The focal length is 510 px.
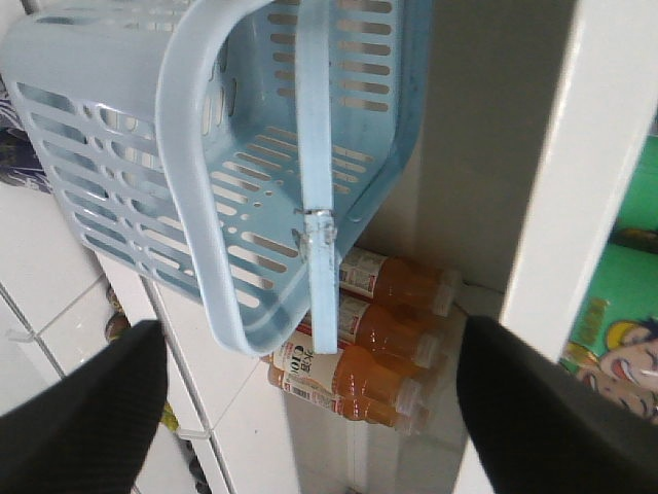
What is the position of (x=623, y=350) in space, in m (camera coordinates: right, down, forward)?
(0.148, 0.060, 0.246)

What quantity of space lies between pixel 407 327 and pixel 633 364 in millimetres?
413

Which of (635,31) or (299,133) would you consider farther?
(299,133)

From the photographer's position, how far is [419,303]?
26.49 inches

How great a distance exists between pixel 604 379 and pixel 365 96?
27.7 cm

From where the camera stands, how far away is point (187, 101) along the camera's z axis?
20.0 cm

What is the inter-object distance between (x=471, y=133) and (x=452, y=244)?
0.571ft

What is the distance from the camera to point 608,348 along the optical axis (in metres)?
0.248

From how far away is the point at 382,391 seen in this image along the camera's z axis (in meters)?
0.591

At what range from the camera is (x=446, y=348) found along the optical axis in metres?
0.673

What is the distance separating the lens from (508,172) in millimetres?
595

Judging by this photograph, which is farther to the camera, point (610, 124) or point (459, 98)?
point (459, 98)

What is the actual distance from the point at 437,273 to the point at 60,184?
0.536 meters

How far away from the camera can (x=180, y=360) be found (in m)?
0.543

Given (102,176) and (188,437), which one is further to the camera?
(188,437)

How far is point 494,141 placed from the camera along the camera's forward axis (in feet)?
1.905

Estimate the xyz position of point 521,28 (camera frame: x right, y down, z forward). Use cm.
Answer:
(20.1, -19.3, 49.8)

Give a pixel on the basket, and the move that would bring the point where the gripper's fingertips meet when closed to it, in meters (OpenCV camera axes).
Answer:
(196,154), offset (-0.049, -0.059, 0.089)
